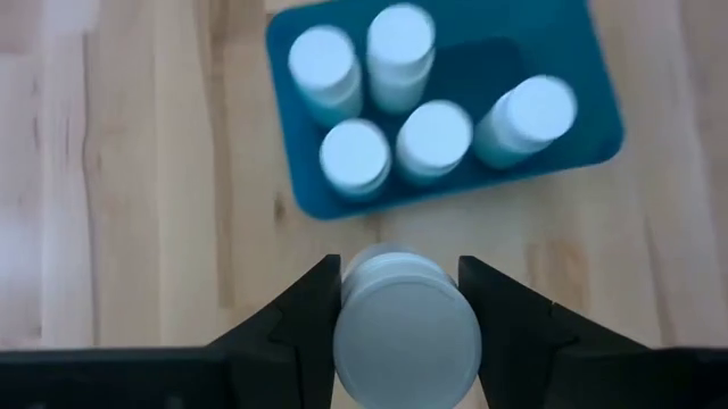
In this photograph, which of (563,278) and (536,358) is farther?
(563,278)

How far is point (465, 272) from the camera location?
97mm

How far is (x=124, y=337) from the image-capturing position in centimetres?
26.5

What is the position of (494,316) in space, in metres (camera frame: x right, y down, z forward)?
(0.028, 0.024, 0.081)

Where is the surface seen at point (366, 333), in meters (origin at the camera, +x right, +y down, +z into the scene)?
(0.000, 0.028, 0.082)

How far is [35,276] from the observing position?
0.888ft

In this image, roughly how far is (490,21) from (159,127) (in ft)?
0.85

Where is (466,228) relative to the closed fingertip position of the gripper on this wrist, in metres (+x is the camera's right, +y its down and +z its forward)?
(0.061, -0.004, 0.154)

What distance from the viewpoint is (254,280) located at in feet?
0.87

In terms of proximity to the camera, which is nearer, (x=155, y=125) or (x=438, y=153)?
(x=438, y=153)

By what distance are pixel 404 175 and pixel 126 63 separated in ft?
0.77

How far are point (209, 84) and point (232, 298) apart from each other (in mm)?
162

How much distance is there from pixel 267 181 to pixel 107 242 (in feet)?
0.42

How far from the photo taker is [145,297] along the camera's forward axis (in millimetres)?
267

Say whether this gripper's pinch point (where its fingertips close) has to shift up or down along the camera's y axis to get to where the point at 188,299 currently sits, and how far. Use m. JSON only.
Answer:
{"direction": "down", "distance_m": 0.047}

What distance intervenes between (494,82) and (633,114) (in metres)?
0.10

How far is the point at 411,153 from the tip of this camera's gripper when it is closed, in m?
0.10

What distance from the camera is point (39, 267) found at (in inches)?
10.68

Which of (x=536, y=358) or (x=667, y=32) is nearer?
(x=536, y=358)

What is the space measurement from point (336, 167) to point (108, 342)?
0.721 feet

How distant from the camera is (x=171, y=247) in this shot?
270 millimetres

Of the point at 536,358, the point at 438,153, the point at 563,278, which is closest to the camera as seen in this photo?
the point at 536,358

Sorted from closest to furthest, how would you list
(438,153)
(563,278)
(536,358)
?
(536,358)
(438,153)
(563,278)

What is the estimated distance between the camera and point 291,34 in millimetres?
215

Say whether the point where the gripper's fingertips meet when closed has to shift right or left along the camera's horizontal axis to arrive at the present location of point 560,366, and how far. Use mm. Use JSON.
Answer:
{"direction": "right", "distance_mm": 21}

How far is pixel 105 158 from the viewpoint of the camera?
0.910 feet

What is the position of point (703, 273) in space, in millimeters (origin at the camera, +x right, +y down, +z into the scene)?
(235, 46, 255)
